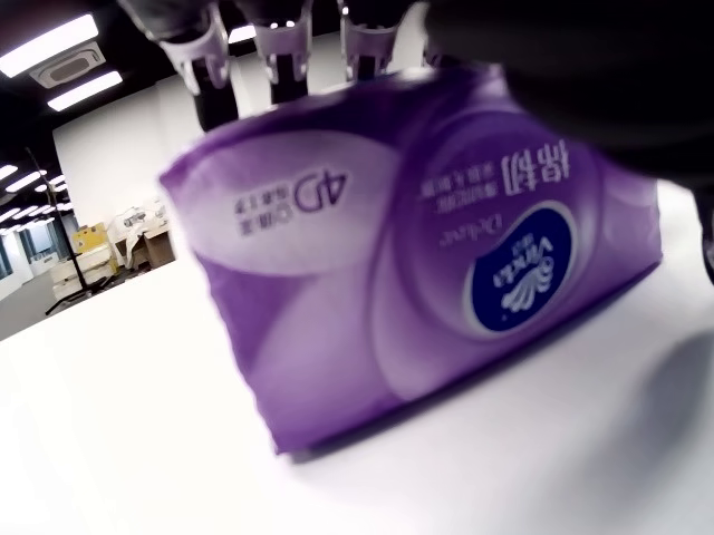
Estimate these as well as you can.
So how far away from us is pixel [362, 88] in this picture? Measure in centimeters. 8.3
